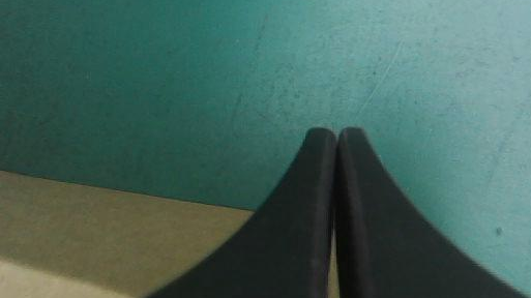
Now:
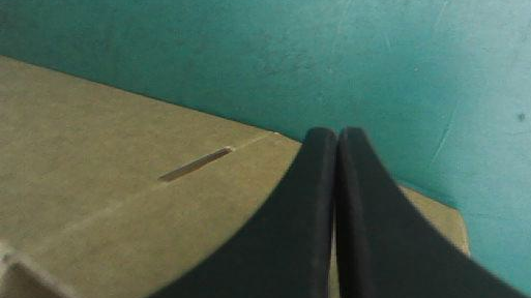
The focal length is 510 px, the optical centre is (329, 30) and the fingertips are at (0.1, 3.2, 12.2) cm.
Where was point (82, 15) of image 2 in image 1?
[119, 141]
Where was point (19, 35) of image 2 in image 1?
[60, 160]
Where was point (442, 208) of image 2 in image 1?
out of view
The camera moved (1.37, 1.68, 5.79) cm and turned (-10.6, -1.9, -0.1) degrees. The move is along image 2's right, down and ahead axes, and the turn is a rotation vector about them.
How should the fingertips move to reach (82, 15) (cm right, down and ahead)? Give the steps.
Match in image 1: (119, 141)
Lens distortion: small
With the camera's turn undone = (119, 141) rotated by (10.6, 1.9, 0.1) degrees = (143, 44)
Disparity in x = 143 - 82 = 61 px
Pixels from centre = 143 - 329 = -186 px
Depth = (focal length * move right - pixels from centre * move ahead) / disparity = (510 * 1.37 - (-186) * 5.79) / 61 = (698.7 - (-1076.94)) / 61 = 1775.64 / 61 = 29.1 cm
Right of the camera = (x - centre x) * depth / focal length = (82 - 329) * 29.1 / 510 = -14.1 cm
Down from the camera = (y - centre y) * depth / focal length = (15 - 30) * 29.1 / 510 = -0.9 cm
From the fingertips = (right, down, depth) - fingertips = (-14.1, -0.9, 29.1) - (0.1, 3.2, 12.2) = (-14.2, -4.1, 16.9) cm
Between the fingers? no
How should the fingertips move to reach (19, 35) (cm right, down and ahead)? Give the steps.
Match in image 1: (60, 160)
Lens distortion: small
With the camera's turn undone = (60, 160) rotated by (10.6, 1.9, 0.1) degrees = (88, 61)
Disparity in x = 88 - 19 = 69 px
Pixels from centre = 88 - 329 = -241 px
Depth = (focal length * move right - pixels from centre * move ahead) / disparity = (510 * 1.37 - (-241) * 5.79) / 69 = (698.7 - (-1395.39)) / 69 = 2094.09 / 69 = 30.3 cm
Right of the camera ≈ -18.2 cm
Down from the camera ≈ 0.3 cm
From the fingertips = (right, down, depth) - fingertips = (-18.2, 0.3, 30.3) - (0.1, 3.2, 12.2) = (-18.3, -2.9, 18.1) cm
Between the fingers? no
